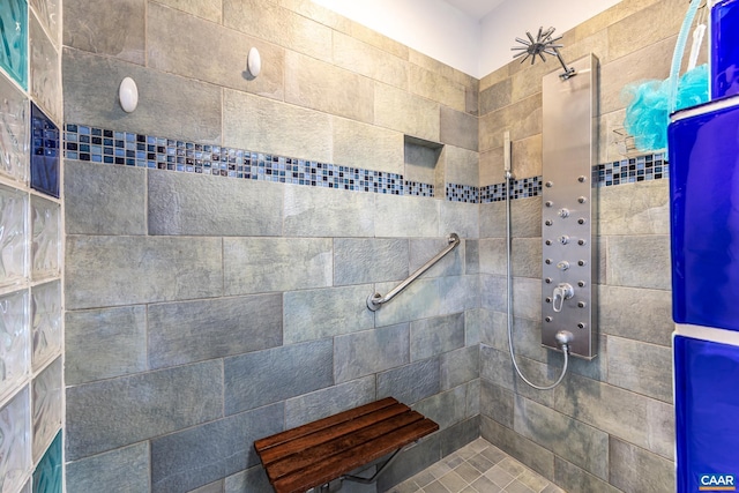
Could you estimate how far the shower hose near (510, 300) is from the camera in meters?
1.51 m
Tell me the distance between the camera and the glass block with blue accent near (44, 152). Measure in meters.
0.77 m
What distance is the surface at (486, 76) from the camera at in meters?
1.61 m
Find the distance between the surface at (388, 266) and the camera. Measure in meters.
1.34 m
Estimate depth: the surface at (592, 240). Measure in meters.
1.23 m
